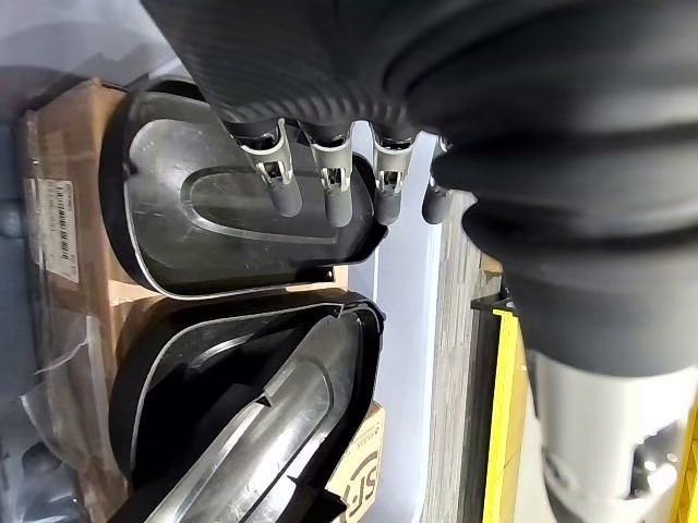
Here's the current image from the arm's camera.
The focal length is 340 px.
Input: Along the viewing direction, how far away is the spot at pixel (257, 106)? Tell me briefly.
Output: The range from the camera to the spot at pixel (257, 106) is 84 millimeters.
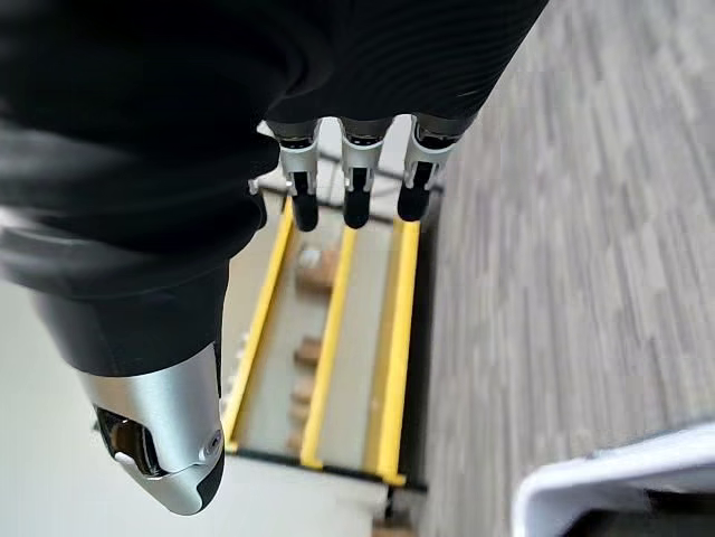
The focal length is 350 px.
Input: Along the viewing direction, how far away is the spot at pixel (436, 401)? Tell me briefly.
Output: The range from the camera to the spot at pixel (436, 401) is 1380 millimeters.
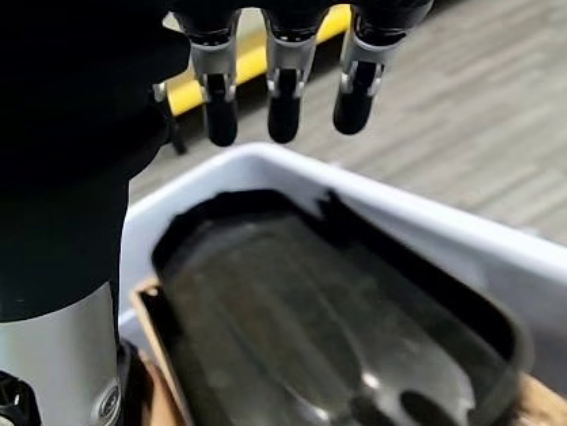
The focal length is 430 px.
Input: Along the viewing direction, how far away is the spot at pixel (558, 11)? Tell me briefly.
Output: The range from the camera to the spot at pixel (558, 11) is 1314 millimeters.
